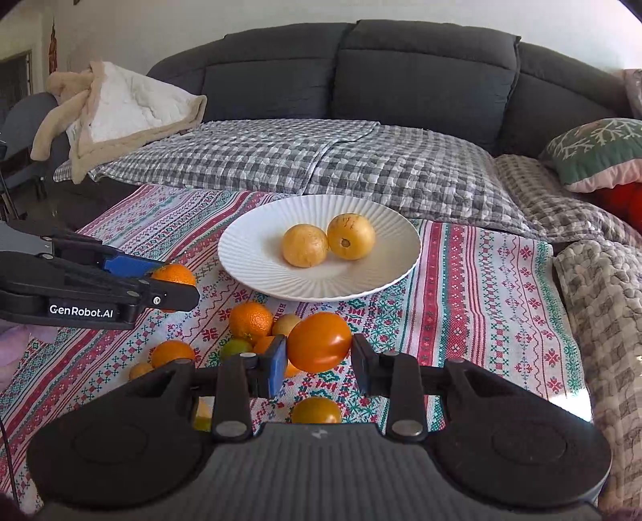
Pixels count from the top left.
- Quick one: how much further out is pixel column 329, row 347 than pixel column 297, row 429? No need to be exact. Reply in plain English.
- The depth of pixel column 329, row 347 exceeds that of pixel column 297, row 429 by 7 cm.
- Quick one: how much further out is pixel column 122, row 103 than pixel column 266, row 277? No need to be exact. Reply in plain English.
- The depth of pixel column 122, row 103 exceeds that of pixel column 266, row 277 by 68 cm.
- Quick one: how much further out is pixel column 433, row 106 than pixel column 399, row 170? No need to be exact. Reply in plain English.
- The depth of pixel column 433, row 106 exceeds that of pixel column 399, row 170 by 28 cm.
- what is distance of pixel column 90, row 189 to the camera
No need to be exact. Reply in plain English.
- The distance between the lens and pixel column 90, row 189 is 77 cm.
